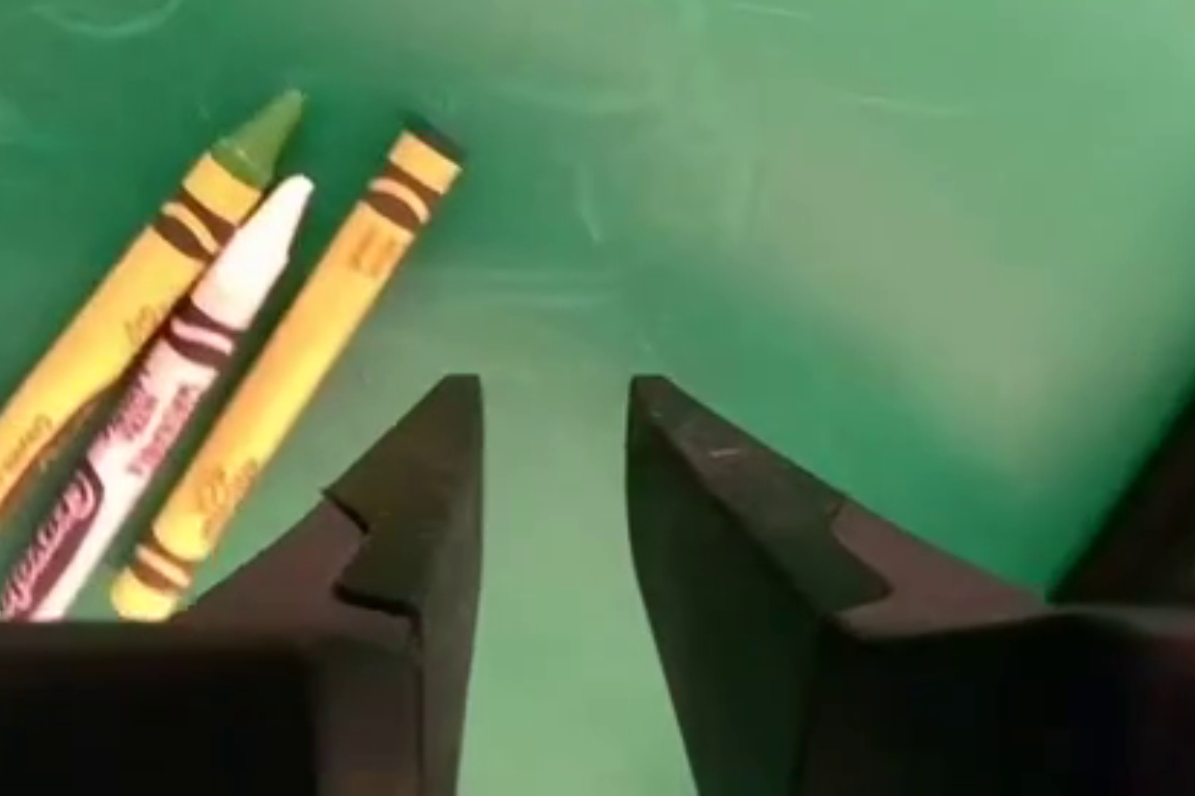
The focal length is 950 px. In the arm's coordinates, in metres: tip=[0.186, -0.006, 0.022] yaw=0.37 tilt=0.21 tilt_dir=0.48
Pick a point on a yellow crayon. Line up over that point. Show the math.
Yellow crayon: at (409, 186)
Where the gripper would land: (509, 320)
Gap right in the image ~ -0.015 m
Gap up in the image ~ 0.022 m
Image right, in the arm's axes = (cos(yaw), sin(yaw)) = (cos(0.37), sin(0.37)) = (0.932, 0.362)
Image up, in the arm's axes = (-sin(yaw), cos(yaw)) = (-0.362, 0.932)
Move = gap right * image right + gap up * image up = -0.015 * (0.932, 0.362) + 0.022 * (-0.362, 0.932) = (-0.022, 0.015) m
New position = tip + move = (0.186, -0.006) + (-0.022, 0.015) = (0.164, 0.009) m
Distance to move = sqrt((-0.022)**2 + 0.015**2) = 0.027 m
Lined up to begin with (within 0.02 m)? 0.027 >= 0.02, so no
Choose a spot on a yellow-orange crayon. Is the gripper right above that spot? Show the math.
Yellow-orange crayon: at (88, 360)
Where the gripper would land: (509, 320)
Gap right in the image ~ -0.057 m
Gap up in the image ~ 0.003 m
Image right, in the arm's axes = (cos(yaw), sin(yaw)) = (cos(0.37), sin(0.37)) = (0.932, 0.362)
Image up, in the arm's axes = (-sin(yaw), cos(yaw)) = (-0.362, 0.932)
Move = gap right * image right + gap up * image up = -0.057 * (0.932, 0.362) + 0.003 * (-0.362, 0.932) = (-0.054, -0.018) m
New position = tip + move = (0.186, -0.006) + (-0.054, -0.018) = (0.132, -0.024) m
Distance to move = sqrt((-0.054)**2 + (-0.018)**2) = 0.057 m
Lined up (within 0.02 m)? 0.057 >= 0.02, so no
